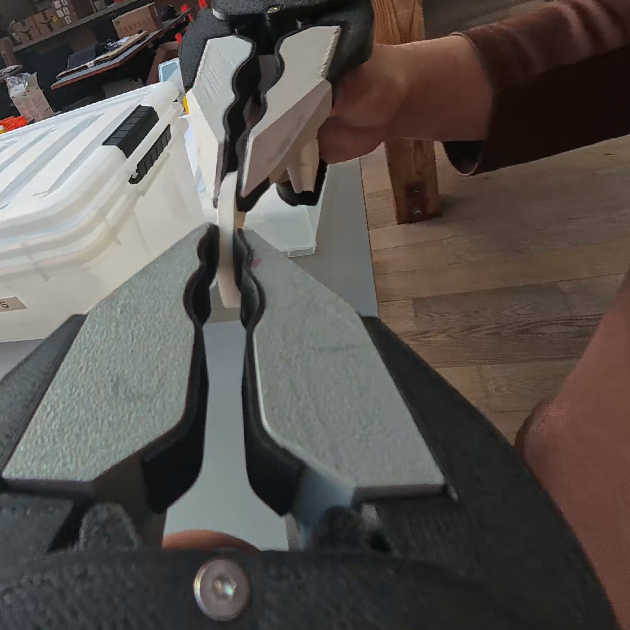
Compute the depth of the spot at (200, 30) in camera coordinates.
about 0.207 meters
Guess how far the spot at (558, 614) is from the lens.
about 0.061 meters
Can you see whether the spot at (495, 163) or the spot at (581, 207) is farther from the camera?
the spot at (581, 207)
how much behind the spot at (493, 484) is the spot at (358, 304)
about 0.679 meters
the camera and the spot at (242, 221) less than 0.35 meters apart? Write 1 for yes and 0 for no.
1
